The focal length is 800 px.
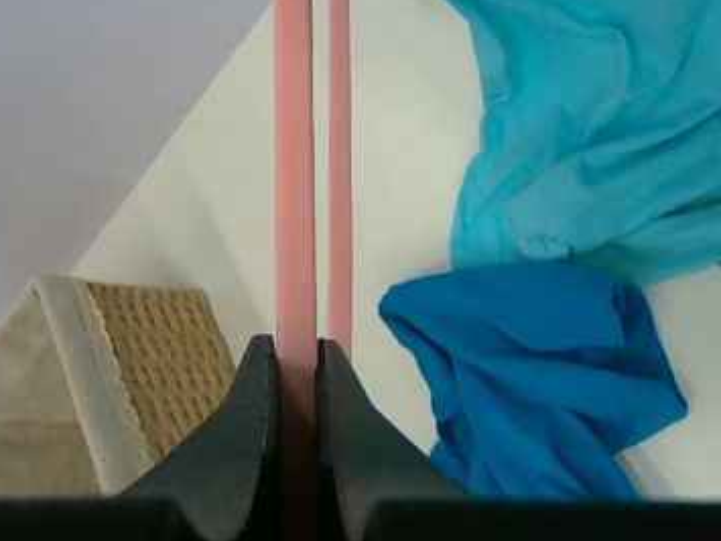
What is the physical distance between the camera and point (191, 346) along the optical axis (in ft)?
2.350

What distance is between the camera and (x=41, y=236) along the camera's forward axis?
2.885ft

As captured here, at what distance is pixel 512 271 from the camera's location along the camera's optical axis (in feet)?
1.760

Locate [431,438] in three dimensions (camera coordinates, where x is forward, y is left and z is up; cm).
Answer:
(60.1, -5.2, -12.5)

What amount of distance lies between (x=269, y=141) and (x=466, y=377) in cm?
32.7

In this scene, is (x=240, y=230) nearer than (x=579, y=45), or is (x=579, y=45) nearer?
(x=579, y=45)

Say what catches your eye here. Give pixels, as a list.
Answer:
- pink hanger (293, 70)

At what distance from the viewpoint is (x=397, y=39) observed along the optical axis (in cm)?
66.1

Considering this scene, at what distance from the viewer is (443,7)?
0.636 m

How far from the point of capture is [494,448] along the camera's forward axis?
20.27 inches

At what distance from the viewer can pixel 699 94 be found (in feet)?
1.560

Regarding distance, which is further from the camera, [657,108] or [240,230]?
[240,230]

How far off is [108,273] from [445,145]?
0.466 meters

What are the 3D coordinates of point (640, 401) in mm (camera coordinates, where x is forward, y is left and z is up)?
(487, -167, -78)

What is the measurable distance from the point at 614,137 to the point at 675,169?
0.042m

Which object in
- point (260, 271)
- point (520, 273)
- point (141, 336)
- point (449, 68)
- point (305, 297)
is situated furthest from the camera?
point (260, 271)

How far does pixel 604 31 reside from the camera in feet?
1.606

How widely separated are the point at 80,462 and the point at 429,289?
47.7cm
